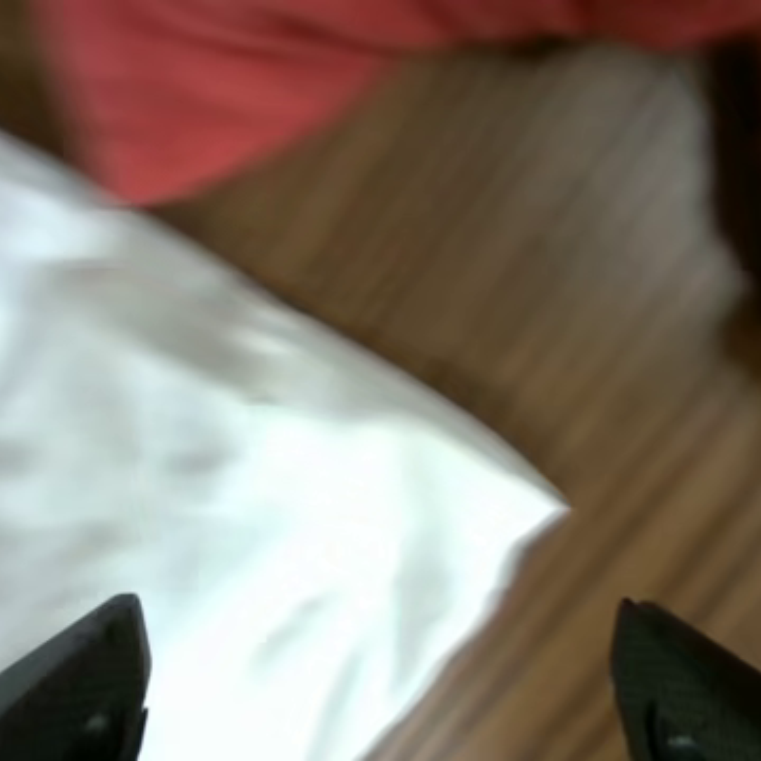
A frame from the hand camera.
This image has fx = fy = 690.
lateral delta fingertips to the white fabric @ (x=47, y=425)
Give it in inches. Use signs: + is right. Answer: -2.7
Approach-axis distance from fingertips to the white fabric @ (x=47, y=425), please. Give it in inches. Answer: 1.9
